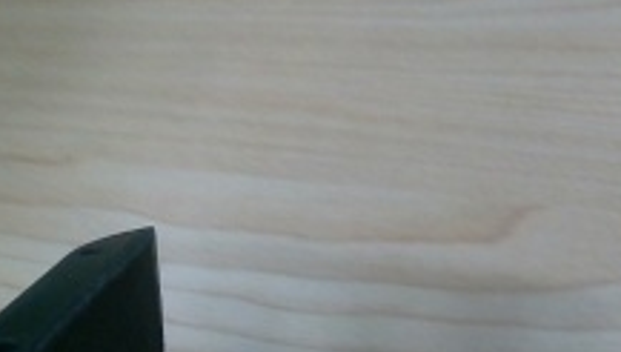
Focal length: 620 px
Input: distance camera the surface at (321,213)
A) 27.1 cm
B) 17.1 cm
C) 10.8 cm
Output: B)
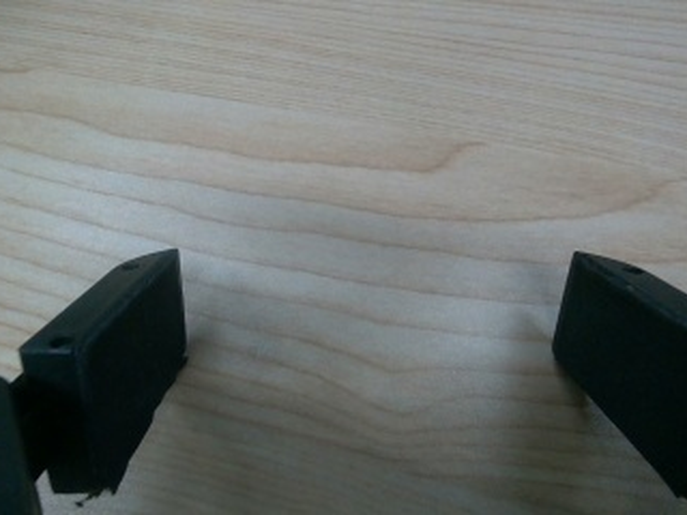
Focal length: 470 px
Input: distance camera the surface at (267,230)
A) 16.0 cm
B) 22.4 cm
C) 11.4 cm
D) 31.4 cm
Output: C)
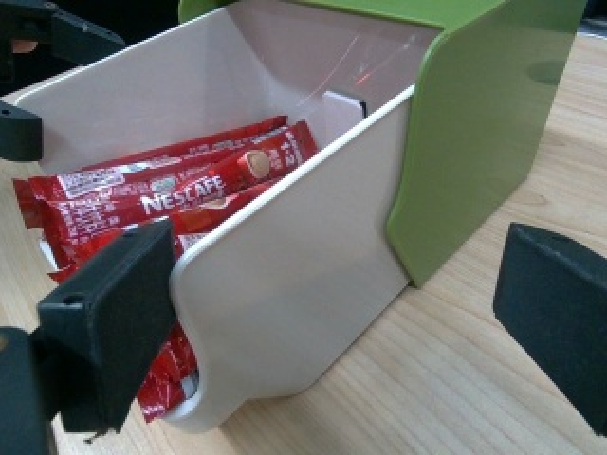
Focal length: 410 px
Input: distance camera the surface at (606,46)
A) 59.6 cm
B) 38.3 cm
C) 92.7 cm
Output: B)
